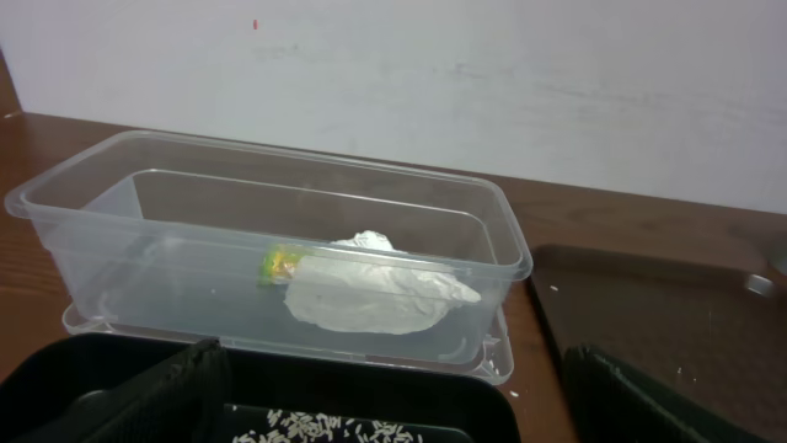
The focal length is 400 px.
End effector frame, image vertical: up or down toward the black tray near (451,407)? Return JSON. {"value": "down"}
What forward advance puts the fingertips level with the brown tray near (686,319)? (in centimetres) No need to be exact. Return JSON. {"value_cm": 23}
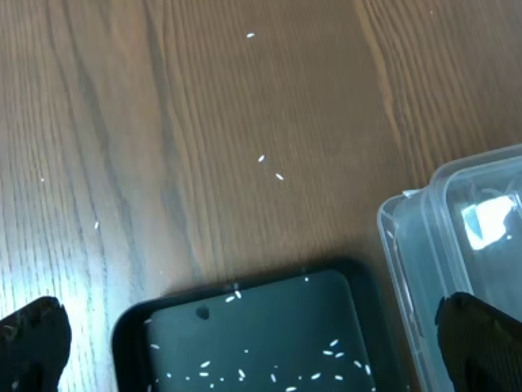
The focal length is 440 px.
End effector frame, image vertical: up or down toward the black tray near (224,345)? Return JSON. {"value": "down"}
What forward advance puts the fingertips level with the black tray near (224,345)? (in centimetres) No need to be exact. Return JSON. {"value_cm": 16}
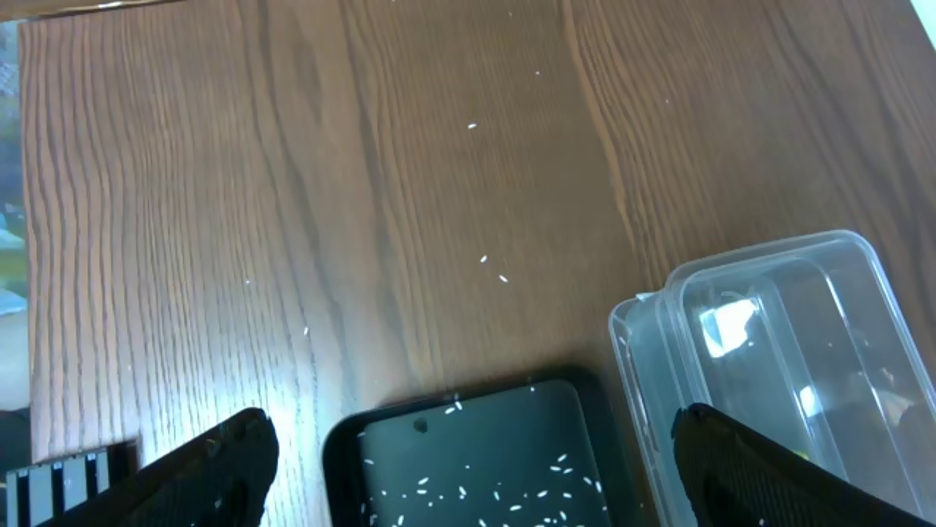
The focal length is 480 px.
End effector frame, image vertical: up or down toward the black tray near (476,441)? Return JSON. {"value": "down"}
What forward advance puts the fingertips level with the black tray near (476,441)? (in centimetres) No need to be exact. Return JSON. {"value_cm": 17}
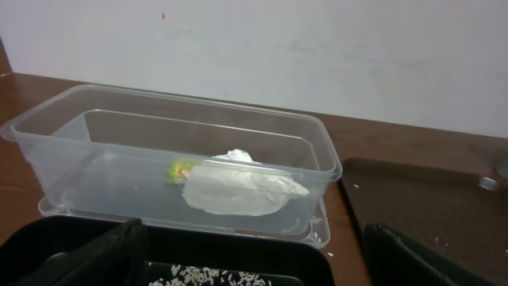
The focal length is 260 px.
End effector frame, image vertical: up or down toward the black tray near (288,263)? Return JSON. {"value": "down"}
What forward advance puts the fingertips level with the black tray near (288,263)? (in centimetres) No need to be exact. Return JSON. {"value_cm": 10}
